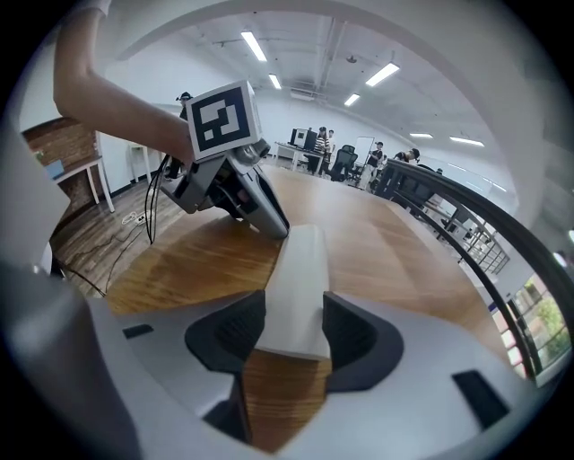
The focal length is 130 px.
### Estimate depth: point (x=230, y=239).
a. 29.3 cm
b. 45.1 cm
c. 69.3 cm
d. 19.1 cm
d.

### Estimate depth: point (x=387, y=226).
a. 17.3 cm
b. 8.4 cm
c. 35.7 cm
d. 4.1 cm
c.

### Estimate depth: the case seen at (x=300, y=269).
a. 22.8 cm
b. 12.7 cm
b.

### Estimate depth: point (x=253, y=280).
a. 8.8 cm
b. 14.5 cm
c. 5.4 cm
b.

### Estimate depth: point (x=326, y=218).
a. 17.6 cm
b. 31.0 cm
b.

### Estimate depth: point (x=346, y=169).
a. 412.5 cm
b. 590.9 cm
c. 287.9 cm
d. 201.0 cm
c.

